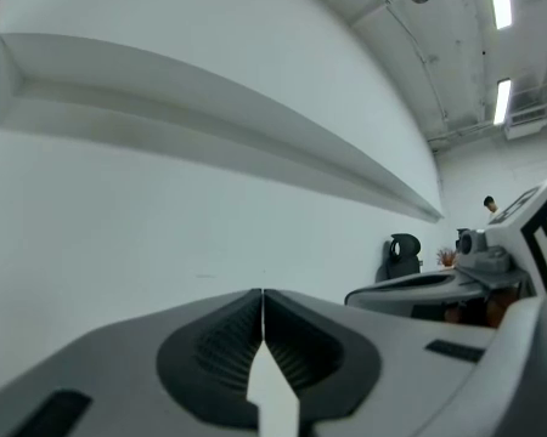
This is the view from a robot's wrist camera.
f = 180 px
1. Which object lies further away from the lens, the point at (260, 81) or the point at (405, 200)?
point at (405, 200)
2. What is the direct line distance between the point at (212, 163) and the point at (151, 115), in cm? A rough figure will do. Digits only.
20
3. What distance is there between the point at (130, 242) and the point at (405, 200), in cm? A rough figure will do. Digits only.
197
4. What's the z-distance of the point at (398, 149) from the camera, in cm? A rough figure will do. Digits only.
107
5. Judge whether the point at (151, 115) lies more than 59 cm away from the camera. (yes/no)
no
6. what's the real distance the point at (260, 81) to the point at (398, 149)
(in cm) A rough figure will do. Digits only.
113
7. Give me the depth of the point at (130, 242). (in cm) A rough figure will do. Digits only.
33
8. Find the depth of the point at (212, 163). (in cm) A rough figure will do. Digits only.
46
